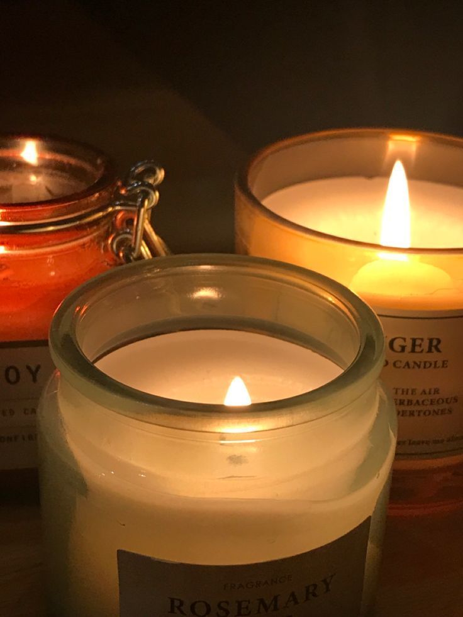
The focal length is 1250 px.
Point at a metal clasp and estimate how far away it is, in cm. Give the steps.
Location: (138, 214)
Opposite edges: (134, 260), (143, 161)
Span in the image = sqrt((143 - 134)^2 + (260 - 161)^2) = 99 px
True span: about 3.1 cm
Depth = focal length * true span / span in the image = 1250 * 3.1 / 99 = 39.1 cm
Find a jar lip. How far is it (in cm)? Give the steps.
Location: (183, 409)
Opposite edges: (50, 341), (382, 349)
Span in the image = sqrt((382 - 50)^2 + (349 - 341)^2) = 332 px
True span: about 8.0 cm
Depth = focal length * true span / span in the image = 1250 * 8.0 / 332 = 30.1 cm
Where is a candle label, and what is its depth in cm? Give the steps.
Location: (250, 584)
Opposite edges: (119, 594), (363, 577)
Span in the image = sqrt((363 - 119)^2 + (594 - 577)^2) = 245 px
True span: about 5.8 cm
Depth = focal length * true span / span in the image = 1250 * 5.8 / 245 = 29.6 cm
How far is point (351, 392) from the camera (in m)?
0.296
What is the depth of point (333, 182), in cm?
44.5
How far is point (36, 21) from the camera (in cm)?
43.4
